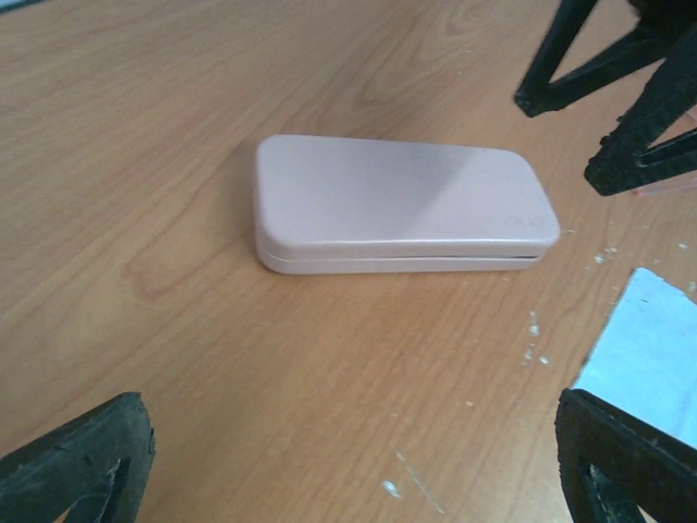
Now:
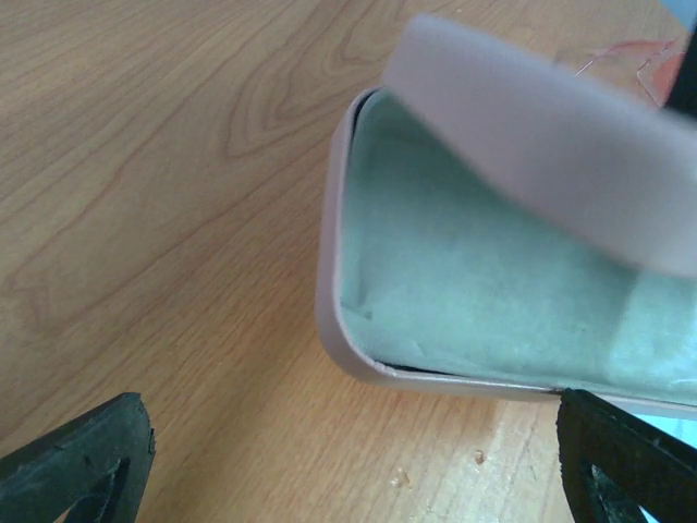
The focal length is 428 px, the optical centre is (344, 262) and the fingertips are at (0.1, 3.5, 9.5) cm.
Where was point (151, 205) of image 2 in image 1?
[215, 217]
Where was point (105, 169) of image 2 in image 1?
[185, 195]
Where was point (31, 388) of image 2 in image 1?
[139, 333]
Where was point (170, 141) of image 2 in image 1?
[228, 174]
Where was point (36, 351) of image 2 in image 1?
[143, 310]
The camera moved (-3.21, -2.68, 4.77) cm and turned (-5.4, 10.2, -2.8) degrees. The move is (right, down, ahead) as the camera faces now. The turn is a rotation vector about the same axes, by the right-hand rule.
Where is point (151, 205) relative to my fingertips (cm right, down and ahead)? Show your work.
Same point in image 1: (215, 217)
Lens distortion: small
With the camera's turn undone = (215, 217) rotated by (5.4, -10.2, 2.8) degrees = (127, 162)
Parallax in y = 162 - 205 = -43 px
Pixels from centre = 162 - 262 = -100 px
Depth = (focal length * move down - pixels from centre * move ahead) / parallax = (428 * (-2.68) - (-100) * 4.77) / (-43) = (-1147.04 - (-477)) / (-43) = -670.04 / (-43) = 15.6 cm
Right of the camera = (x - centre x) * depth / focal length = (151 - 344) * 15.6 / 428 = -7.0 cm
Down from the camera = (y - centre y) * depth / focal length = (205 - 262) * 15.6 / 428 = -2.1 cm
From the fingertips = (right, down, depth) - fingertips = (-7.0, -2.1, 15.6) - (0.1, 3.5, 9.5) = (-7.1, -5.6, 6.1) cm
Is that point where the fingertips would close? no
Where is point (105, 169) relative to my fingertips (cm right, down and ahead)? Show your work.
Same point in image 1: (185, 195)
Lens distortion: small
With the camera's turn undone = (185, 195) rotated by (5.4, -10.2, 2.8) degrees = (91, 134)
Parallax in y = 134 - 169 = -35 px
Pixels from centre = 134 - 262 = -128 px
Depth = (focal length * move down - pixels from centre * move ahead) / parallax = (428 * (-2.68) - (-128) * 4.77) / (-35) = (-1147.04 - (-610.56)) / (-35) = -536.48 / (-35) = 15.3 cm
Right of the camera = (x - centre x) * depth / focal length = (105 - 344) * 15.3 / 428 = -8.5 cm
Down from the camera = (y - centre y) * depth / focal length = (169 - 262) * 15.3 / 428 = -3.3 cm
From the fingertips = (right, down, depth) - fingertips = (-8.5, -3.3, 15.3) - (0.1, 3.5, 9.5) = (-8.6, -6.8, 5.8) cm
Is that point where the fingertips would close? no
